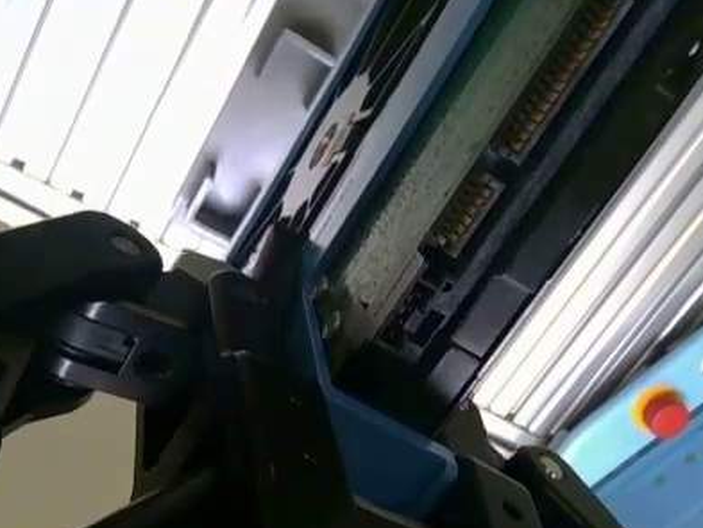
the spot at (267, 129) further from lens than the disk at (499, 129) yes
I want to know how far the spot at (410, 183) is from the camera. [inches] 4.9 inches
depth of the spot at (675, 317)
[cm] 54.0 centimeters
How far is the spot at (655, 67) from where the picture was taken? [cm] 10.5 centimeters
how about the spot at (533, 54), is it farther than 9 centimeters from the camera yes
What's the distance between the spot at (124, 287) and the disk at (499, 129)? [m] 0.060 meters
